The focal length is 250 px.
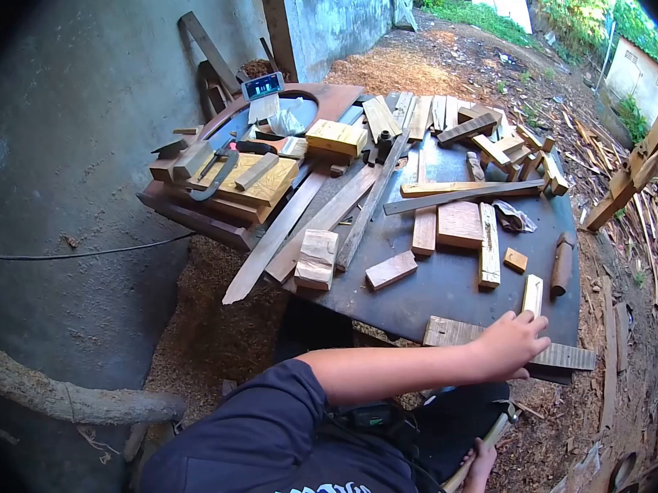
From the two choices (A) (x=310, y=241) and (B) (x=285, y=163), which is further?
(B) (x=285, y=163)

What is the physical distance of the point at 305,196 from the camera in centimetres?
56.2

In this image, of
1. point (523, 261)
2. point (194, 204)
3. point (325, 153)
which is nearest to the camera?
point (523, 261)

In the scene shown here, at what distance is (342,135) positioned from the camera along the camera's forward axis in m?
0.549

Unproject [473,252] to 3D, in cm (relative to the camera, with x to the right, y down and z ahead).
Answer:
(27.3, 1.0, 42.4)

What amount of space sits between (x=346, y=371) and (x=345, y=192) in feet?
1.199

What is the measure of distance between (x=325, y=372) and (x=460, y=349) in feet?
0.564

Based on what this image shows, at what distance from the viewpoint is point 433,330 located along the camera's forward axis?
1.161 feet

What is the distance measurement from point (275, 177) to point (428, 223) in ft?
0.996

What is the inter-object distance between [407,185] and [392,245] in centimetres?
12.3

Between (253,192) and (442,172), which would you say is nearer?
(253,192)

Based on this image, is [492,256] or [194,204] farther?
[194,204]

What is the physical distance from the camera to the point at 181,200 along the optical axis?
1.768 feet

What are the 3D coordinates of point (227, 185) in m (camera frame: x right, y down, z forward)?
(-0.209, -0.126, 0.483)

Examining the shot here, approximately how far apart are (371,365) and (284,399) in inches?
4.37

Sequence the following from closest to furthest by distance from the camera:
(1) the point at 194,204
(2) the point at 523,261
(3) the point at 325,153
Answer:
(2) the point at 523,261, (1) the point at 194,204, (3) the point at 325,153

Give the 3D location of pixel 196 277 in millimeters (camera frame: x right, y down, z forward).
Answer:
(-655, 147, 1118)

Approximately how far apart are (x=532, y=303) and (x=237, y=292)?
1.824 ft

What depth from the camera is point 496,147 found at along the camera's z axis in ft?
1.407

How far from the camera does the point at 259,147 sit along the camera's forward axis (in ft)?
1.883

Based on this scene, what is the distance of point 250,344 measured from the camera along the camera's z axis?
105.1cm

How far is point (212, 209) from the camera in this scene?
19.98 inches

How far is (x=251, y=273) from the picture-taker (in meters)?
0.472
